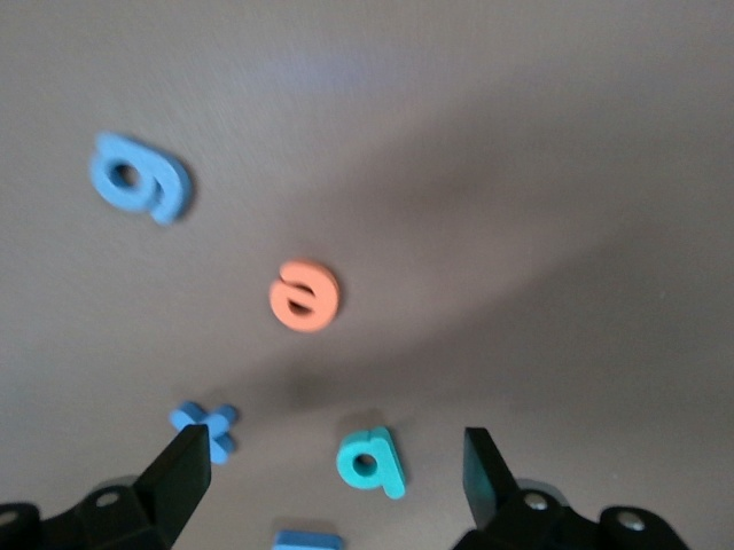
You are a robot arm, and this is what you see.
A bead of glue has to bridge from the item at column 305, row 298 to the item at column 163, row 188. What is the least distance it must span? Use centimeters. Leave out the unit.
4.0
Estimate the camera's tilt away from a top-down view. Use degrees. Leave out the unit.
16
